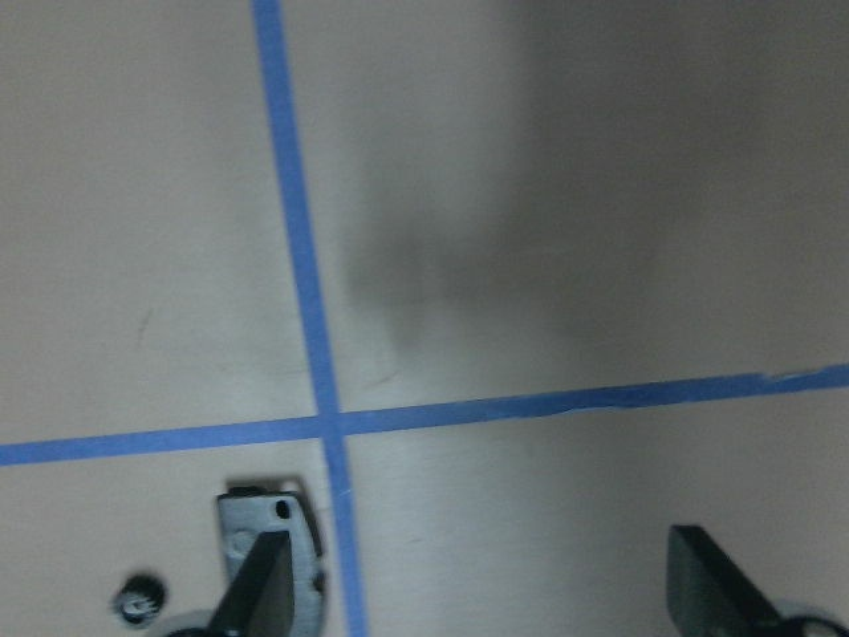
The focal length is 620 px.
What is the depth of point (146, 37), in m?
0.22
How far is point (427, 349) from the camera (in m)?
0.25
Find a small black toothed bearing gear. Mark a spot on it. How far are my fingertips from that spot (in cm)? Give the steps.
Where the fingertips would meet: pixel (475, 541), depth: about 16.0 cm
Small black toothed bearing gear: pixel (139, 600), depth: about 27.5 cm
Forward = object depth - fingertip depth = 27.5 - 16.0 = 11.5 cm
Right of the fingertips: about -14.2 cm
Down from the fingertips: about 6.8 cm
Straight-line distance = sqrt(forward^2 + right^2 + down^2) = sqrt(11.5^2 + (-14.2)^2 + 6.8^2) = 19.5 cm
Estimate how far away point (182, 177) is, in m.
0.23
